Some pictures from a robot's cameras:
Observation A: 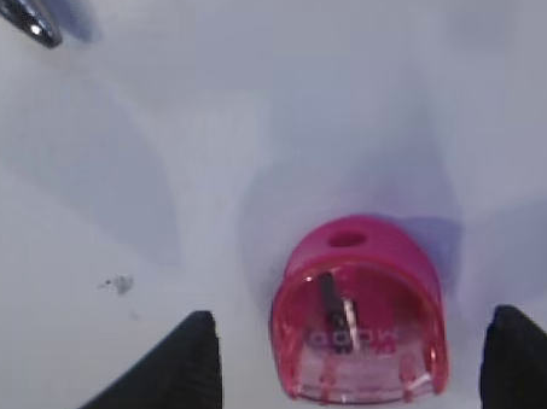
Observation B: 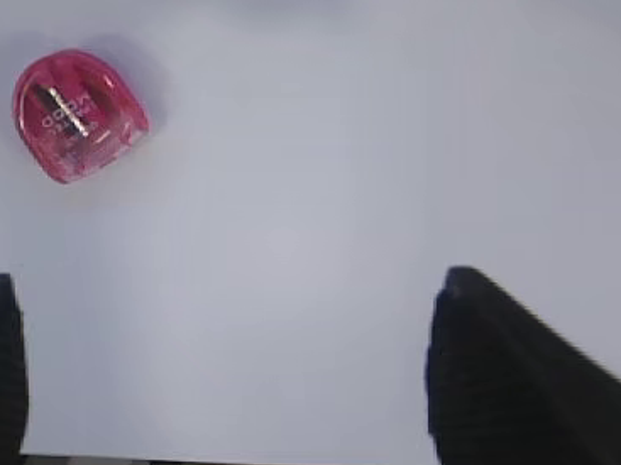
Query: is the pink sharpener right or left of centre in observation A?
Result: Right
